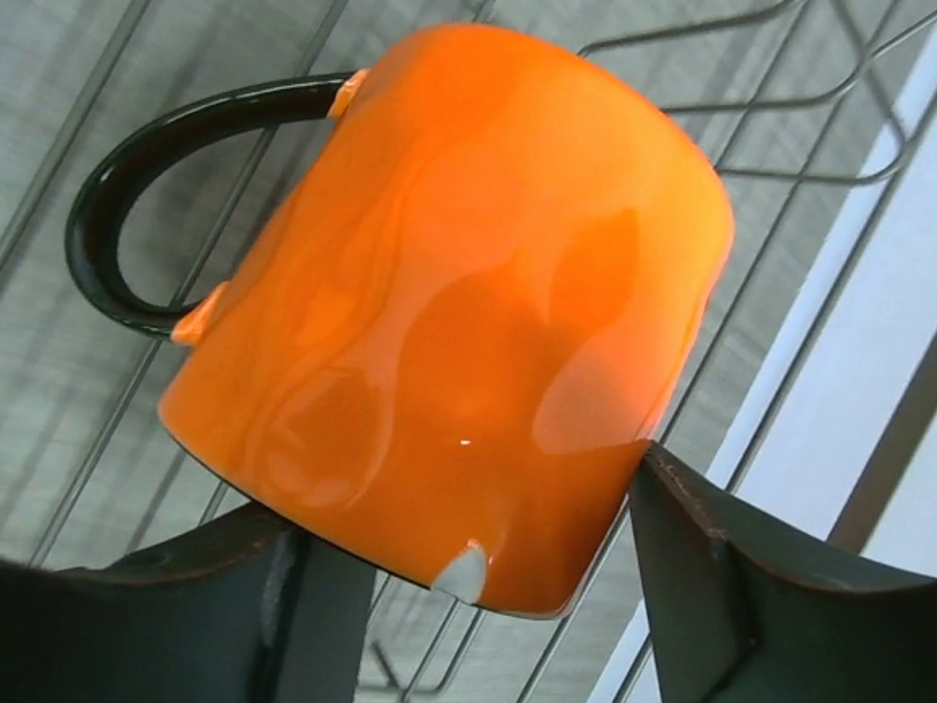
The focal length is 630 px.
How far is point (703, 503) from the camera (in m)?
0.100
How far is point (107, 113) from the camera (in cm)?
14.0
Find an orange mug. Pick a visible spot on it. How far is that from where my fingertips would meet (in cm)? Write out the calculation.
Where the fingertips would meet: at (507, 452), depth ~ 14.9 cm
Orange mug: at (432, 369), depth ~ 9.2 cm
Ahead = object depth - fingertip depth = 9.2 - 14.9 = -5.7 cm
Right of the fingertips ~ -1.0 cm
Down from the fingertips ~ -1.9 cm
Distance = sqrt(ahead**2 + right**2 + down**2) = sqrt((-5.7)**2 + (-1.0)**2 + (-1.9)**2) = 6.1 cm
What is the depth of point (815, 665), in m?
0.055
